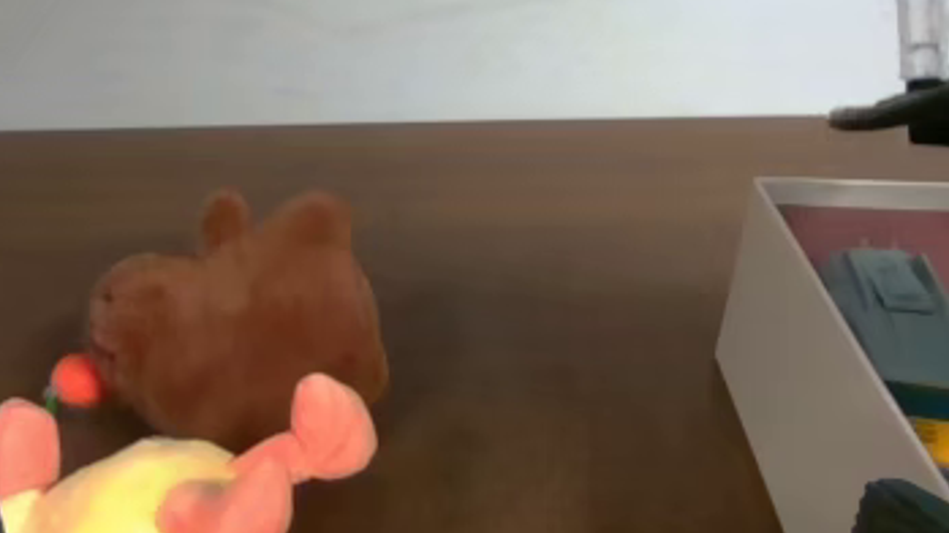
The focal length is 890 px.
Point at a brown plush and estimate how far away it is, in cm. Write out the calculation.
Location: (229, 322)
Edges: (95, 372), (362, 272)
Size in the image = sqrt((362 - 95)^2 + (372 - 272)^2) = 285 px
Actual size ≈ 11.2 cm
Distance = focal length * actual size / size in the image = 890 * 11.2 / 285 = 35.0 cm
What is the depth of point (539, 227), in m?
0.50
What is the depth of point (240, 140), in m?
0.60
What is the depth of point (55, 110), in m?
0.60
